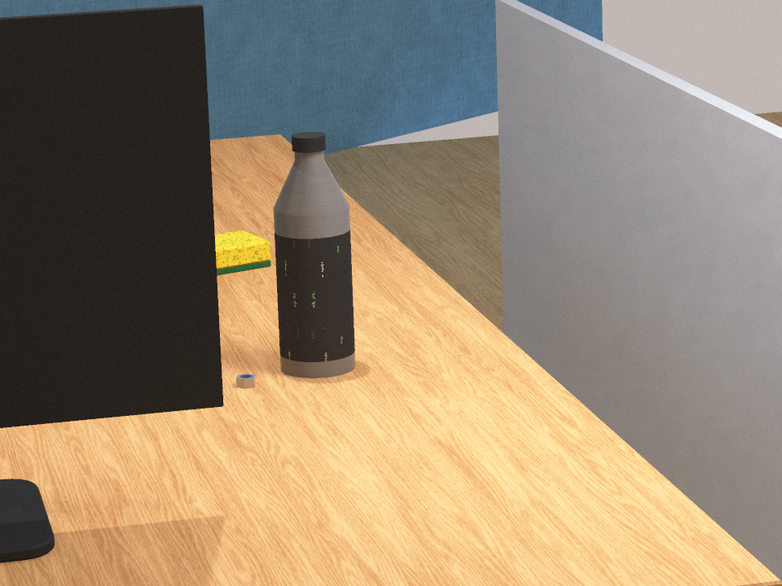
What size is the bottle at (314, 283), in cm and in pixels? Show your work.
Physical size ≈ 22.0 cm
Endpoints: (308, 132), (318, 378)
Size in the image = √((318 - 308)² + (378 - 132)²) = 246 px
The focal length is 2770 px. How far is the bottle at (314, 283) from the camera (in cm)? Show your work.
Distance = focal length · physical size / size in the image = 2770 · 22.0 / 246 = 247.7 cm
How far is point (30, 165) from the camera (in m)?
2.05
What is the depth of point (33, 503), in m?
2.13
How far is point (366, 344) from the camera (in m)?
2.57
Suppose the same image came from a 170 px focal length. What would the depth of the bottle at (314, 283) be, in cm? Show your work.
Distance = focal length · physical size / size in the image = 170 · 22.0 / 246 = 15.2 cm
